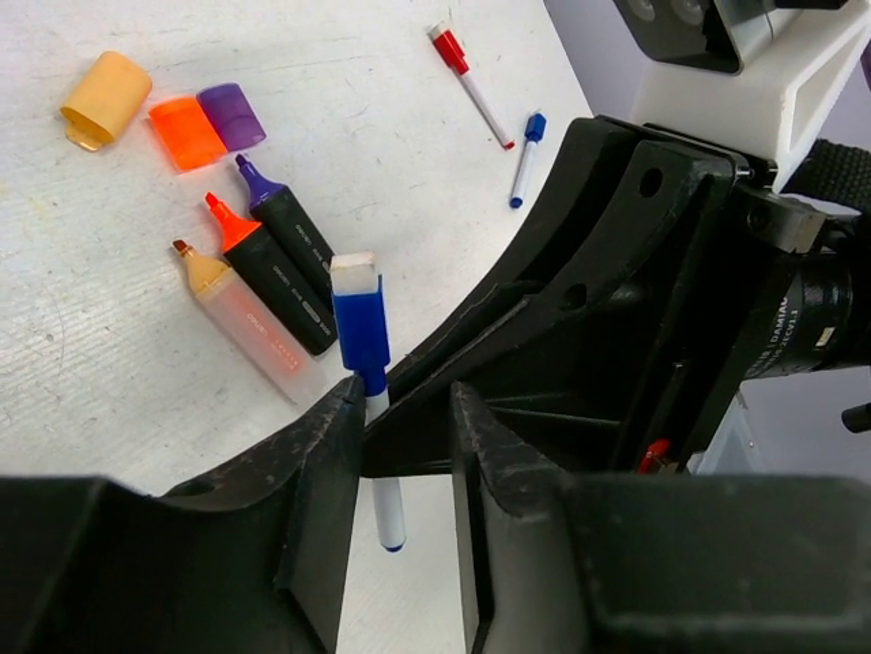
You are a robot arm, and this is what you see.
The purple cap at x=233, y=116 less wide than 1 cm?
no
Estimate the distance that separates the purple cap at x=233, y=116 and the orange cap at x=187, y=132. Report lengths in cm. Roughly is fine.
roughly 3 cm
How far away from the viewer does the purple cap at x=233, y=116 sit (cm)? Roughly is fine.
roughly 28 cm
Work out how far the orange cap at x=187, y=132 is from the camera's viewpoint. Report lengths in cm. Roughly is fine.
roughly 26 cm
